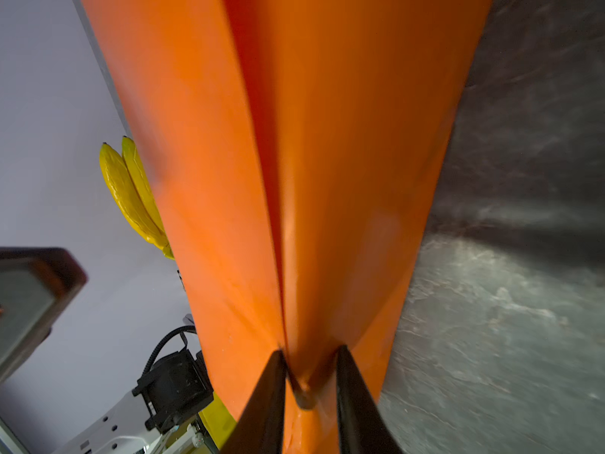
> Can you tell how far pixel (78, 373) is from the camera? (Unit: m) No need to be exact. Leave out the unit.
0.60
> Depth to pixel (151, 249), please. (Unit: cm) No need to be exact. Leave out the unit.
63
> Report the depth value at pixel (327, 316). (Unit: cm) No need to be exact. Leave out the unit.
8
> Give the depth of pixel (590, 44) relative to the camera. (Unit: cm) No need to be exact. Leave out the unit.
6
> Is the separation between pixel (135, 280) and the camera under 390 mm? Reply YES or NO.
NO
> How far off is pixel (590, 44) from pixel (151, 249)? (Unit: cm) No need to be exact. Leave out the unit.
72
